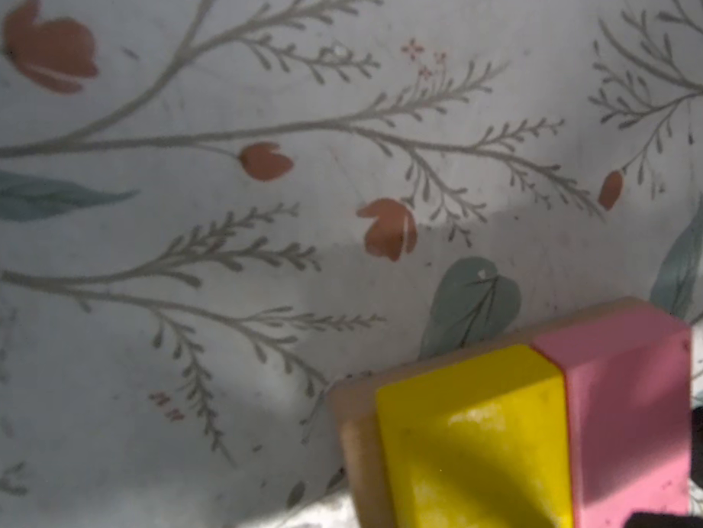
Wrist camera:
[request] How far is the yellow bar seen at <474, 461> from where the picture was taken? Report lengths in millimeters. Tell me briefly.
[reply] 80 mm.
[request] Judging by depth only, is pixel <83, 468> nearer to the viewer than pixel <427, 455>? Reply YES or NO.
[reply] NO
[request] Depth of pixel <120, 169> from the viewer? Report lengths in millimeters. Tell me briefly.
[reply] About 93 mm from the camera.
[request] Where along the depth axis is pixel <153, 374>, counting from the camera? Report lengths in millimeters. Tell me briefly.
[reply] About 100 mm from the camera.
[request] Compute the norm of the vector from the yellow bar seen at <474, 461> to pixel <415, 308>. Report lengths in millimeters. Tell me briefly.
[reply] Best guess: 34 mm.
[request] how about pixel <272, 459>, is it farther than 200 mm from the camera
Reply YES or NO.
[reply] NO
